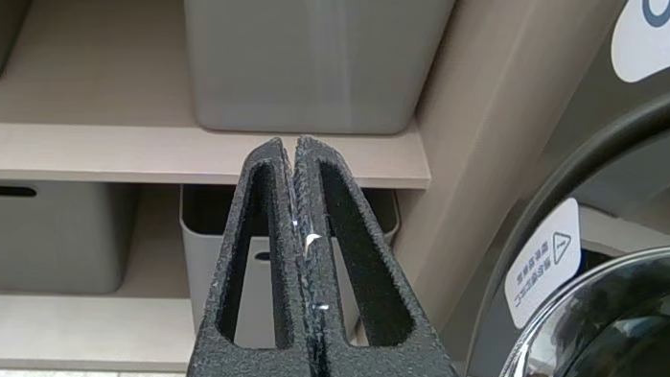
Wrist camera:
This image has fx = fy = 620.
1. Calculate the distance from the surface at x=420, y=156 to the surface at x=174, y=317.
Around 49.0 centimeters, point to point.
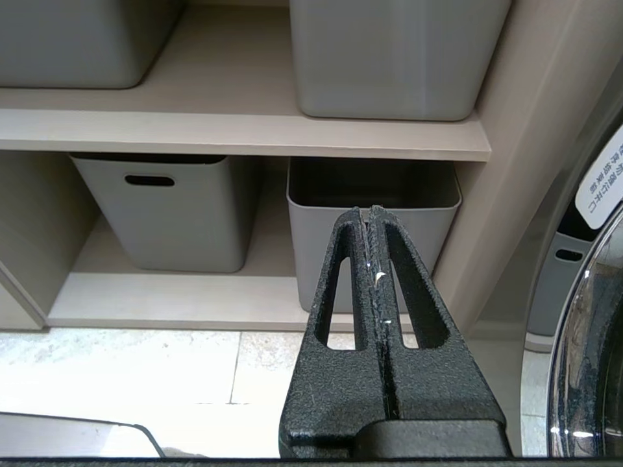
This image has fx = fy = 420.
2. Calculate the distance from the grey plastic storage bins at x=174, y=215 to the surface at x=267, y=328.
Around 27.9 centimeters, point to point.
